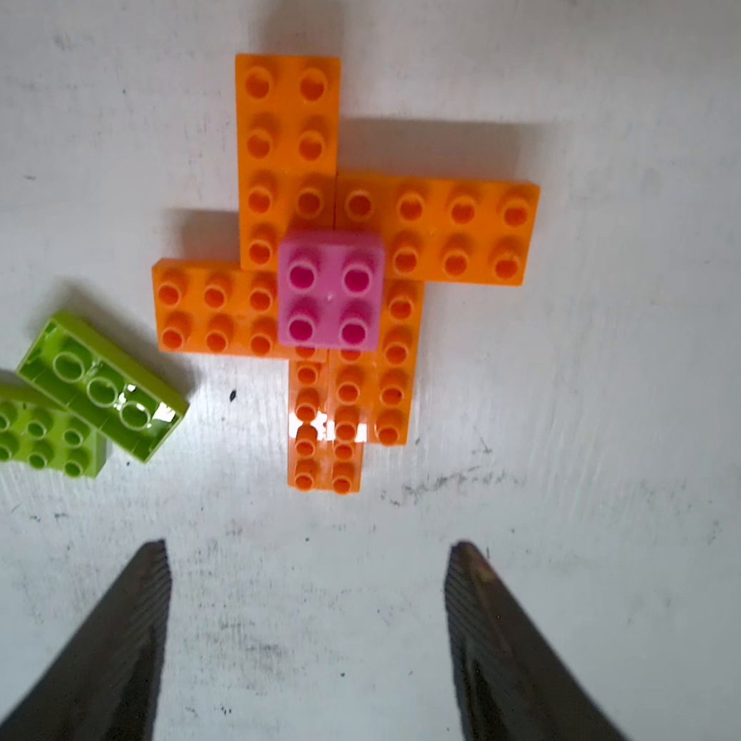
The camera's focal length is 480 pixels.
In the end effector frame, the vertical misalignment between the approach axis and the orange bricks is 63 millimetres up.
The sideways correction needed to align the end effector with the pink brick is 6 millimetres to the right.
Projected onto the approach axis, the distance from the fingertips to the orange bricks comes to 91 millimetres.
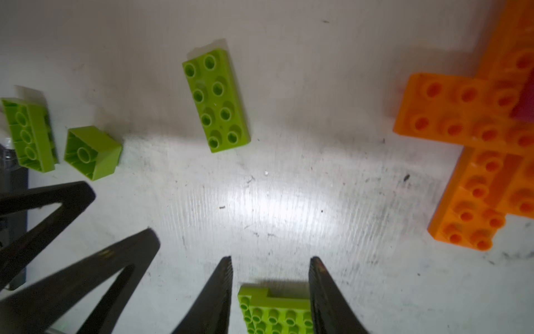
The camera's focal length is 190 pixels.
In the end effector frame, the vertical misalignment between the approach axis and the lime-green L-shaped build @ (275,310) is 107 millimetres down.
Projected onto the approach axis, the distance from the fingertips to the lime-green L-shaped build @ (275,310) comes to 38 millimetres.
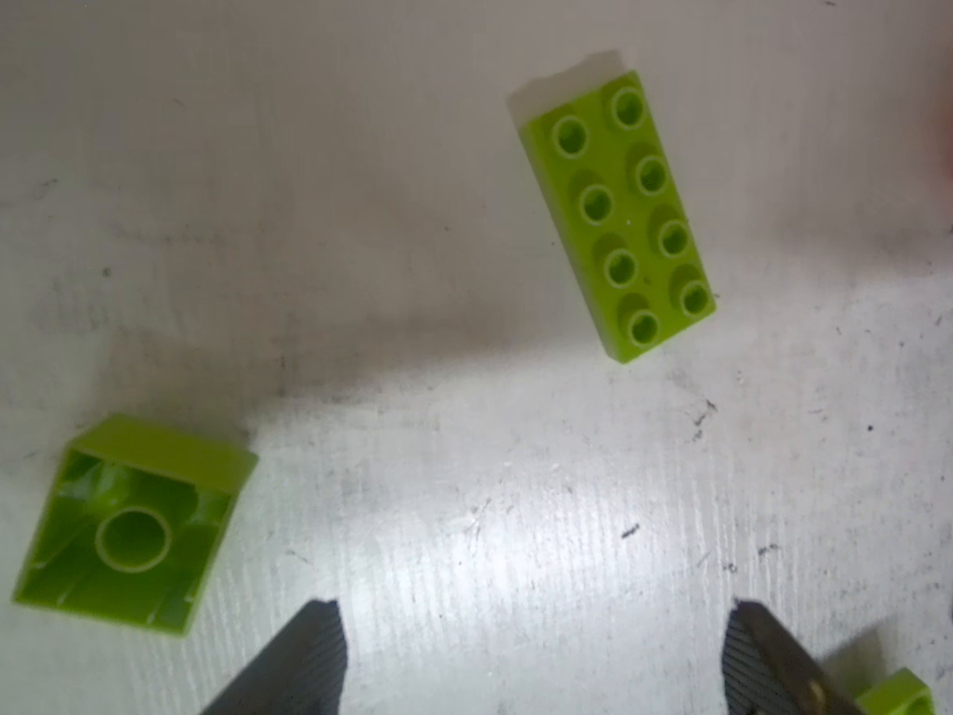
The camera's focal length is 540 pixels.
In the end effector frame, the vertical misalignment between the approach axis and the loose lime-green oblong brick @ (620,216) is 49 millimetres up.
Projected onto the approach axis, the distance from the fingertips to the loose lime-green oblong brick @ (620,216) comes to 71 millimetres.
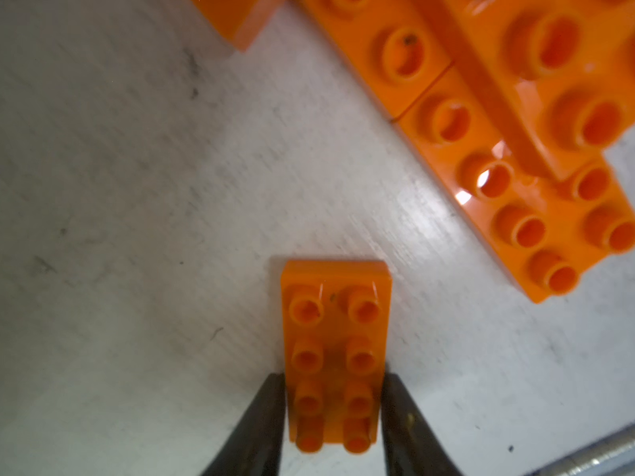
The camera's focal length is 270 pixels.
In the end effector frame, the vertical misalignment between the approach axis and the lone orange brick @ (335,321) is 32 millimetres up.
